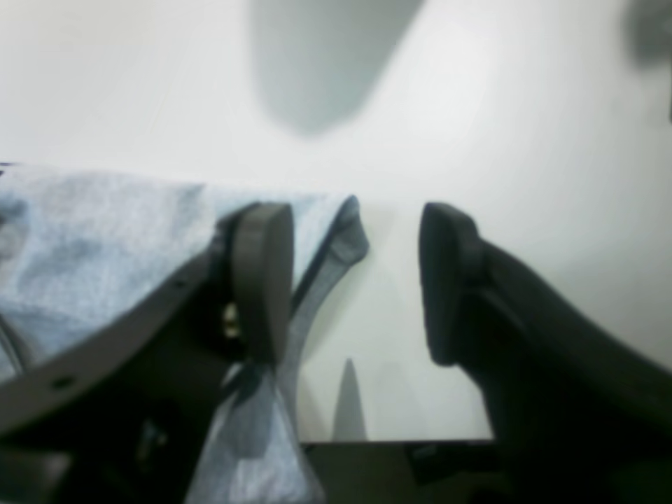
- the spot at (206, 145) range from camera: 21.5 centimetres
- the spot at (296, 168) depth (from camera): 21.1 centimetres
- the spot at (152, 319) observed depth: 7.2 centimetres
